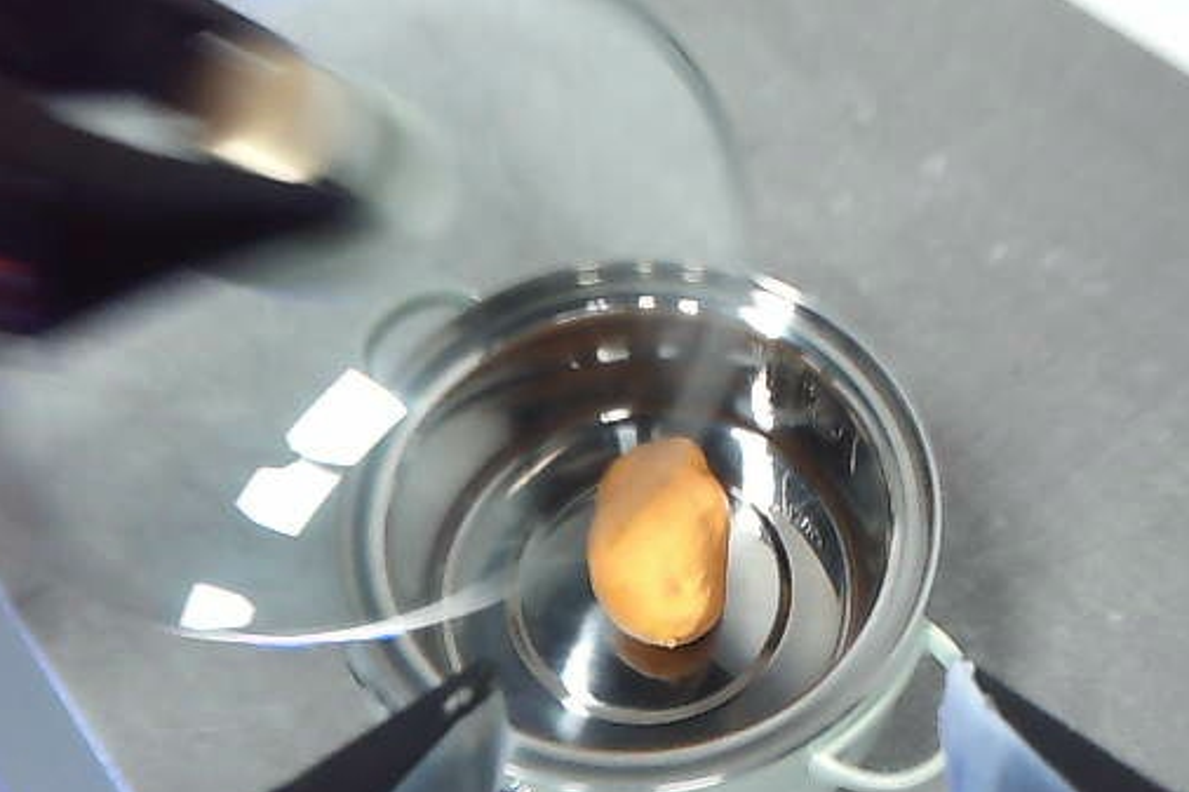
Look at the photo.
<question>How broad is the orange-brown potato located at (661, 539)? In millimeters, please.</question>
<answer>I'd say 59mm.</answer>
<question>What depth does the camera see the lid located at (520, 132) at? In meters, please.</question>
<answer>Close to 0.708m.</answer>
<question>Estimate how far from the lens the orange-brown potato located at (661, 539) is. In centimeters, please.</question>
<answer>I'd say 44.0cm.</answer>
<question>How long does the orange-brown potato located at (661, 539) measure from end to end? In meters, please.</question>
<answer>About 0.088m, I think.</answer>
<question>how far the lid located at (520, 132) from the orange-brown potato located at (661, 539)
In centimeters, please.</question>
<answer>roughly 38.6cm</answer>
